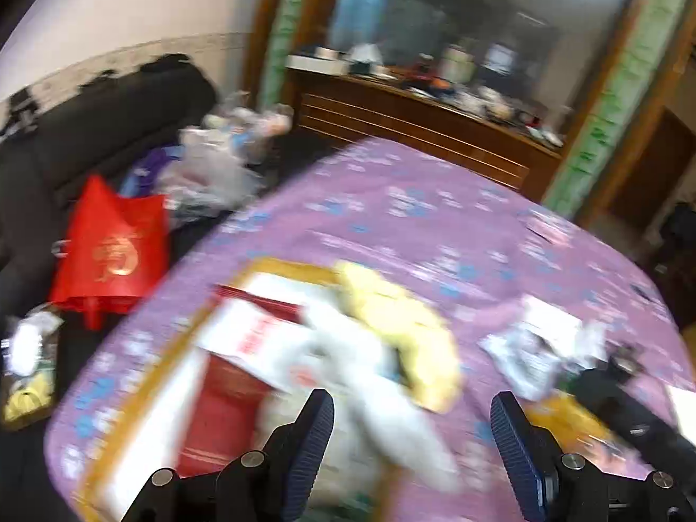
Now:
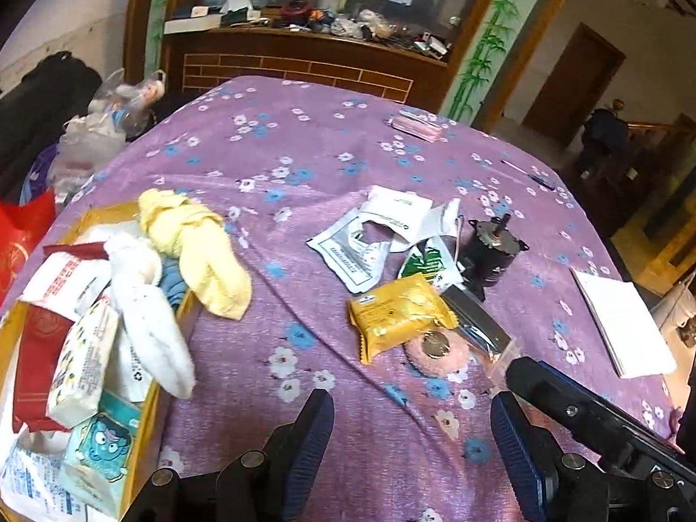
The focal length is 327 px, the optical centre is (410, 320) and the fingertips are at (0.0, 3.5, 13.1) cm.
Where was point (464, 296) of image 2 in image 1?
[606, 412]
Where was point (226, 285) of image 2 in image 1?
[444, 385]
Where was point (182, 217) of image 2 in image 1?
[413, 315]
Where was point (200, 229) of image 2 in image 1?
[433, 332]
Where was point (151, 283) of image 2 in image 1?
[383, 375]
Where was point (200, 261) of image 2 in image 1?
[432, 363]
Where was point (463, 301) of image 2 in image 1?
[606, 418]
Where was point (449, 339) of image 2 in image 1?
[600, 449]
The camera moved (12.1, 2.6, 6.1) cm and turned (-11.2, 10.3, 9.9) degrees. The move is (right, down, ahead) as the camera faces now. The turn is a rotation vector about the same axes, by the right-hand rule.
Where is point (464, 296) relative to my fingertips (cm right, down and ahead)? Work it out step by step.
Same point in image 1: (606, 412)
Lens distortion: too large to triangulate
Depth by eye ≈ 29.6 cm
Right of the camera = (x - centre x) · depth / focal length = (464 - 410) · 29.6 / 327 = 4.9 cm
Down from the camera = (y - centre y) · depth / focal length = (296 - 320) · 29.6 / 327 = -2.2 cm
From the fingertips = (right, down, depth) - fingertips = (4.9, -2.2, 29.6) - (0.0, 3.5, 13.1) = (4.9, -5.7, 16.5) cm
Between the fingers? no
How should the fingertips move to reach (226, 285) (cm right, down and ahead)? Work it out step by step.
Same point in image 1: (444, 385)
Lens distortion: too large to triangulate
Depth by eye ≈ 21.3 cm
Right of the camera ≈ -13.6 cm
Down from the camera ≈ -2.6 cm
From the fingertips = (right, down, depth) - fingertips = (-13.6, -2.6, 21.3) - (0.0, 3.5, 13.1) = (-13.6, -6.1, 8.2) cm
Between the fingers? no
